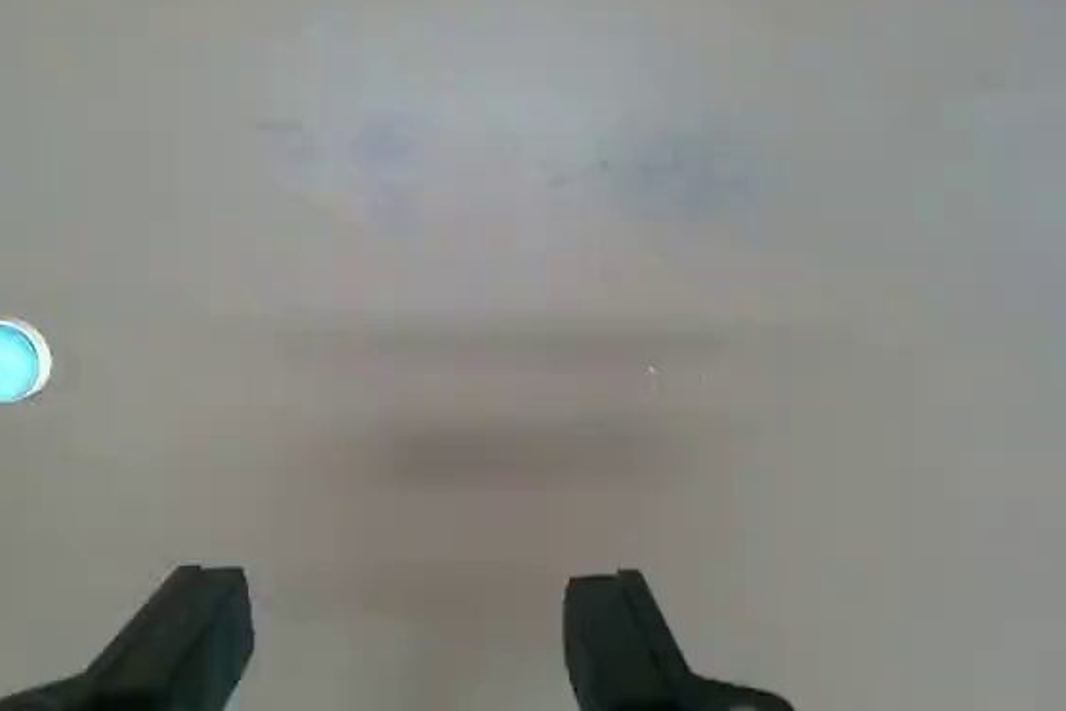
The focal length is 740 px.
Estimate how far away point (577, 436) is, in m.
0.571
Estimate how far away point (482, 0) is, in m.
0.509
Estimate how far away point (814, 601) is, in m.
0.597
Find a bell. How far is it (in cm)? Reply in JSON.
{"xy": [0, 362], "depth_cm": 53.3}
